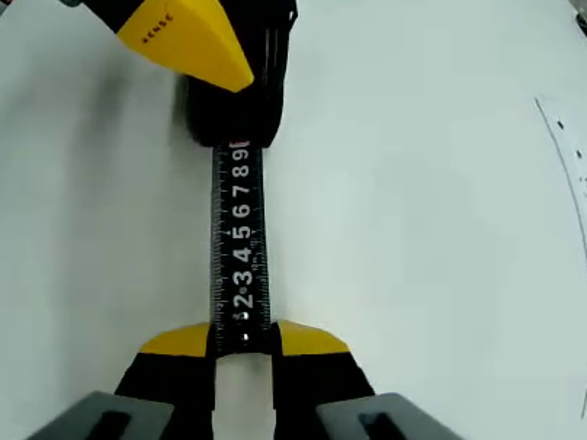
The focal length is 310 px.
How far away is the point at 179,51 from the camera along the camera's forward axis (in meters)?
0.08

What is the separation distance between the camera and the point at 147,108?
0.16m

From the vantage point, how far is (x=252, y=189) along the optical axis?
134 millimetres

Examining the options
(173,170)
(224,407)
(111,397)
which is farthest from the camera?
(173,170)

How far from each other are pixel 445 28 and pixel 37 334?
0.37 m

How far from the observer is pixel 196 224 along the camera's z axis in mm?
141

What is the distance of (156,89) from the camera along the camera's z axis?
16.0 cm

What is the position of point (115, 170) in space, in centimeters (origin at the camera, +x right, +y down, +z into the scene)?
(-9.5, -2.5, 14.3)

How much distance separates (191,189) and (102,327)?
0.273 ft

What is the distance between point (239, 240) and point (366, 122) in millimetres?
101

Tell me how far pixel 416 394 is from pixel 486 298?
0.06 meters

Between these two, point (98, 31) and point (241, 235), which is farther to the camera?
point (98, 31)

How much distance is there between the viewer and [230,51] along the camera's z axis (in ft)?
0.28

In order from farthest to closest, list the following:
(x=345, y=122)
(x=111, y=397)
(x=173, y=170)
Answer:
1. (x=345, y=122)
2. (x=173, y=170)
3. (x=111, y=397)

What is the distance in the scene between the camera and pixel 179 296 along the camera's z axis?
13.1cm

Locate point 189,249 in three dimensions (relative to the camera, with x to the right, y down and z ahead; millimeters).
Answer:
(-48, 14, 138)

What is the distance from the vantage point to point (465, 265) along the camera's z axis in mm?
151

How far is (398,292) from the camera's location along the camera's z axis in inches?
5.65

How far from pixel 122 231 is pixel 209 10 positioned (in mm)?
110

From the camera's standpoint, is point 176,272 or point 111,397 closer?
point 111,397

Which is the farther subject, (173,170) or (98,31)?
(98,31)

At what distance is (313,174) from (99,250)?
115 mm

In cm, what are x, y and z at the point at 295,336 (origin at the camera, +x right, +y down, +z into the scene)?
(0.2, 3.8, 9.7)
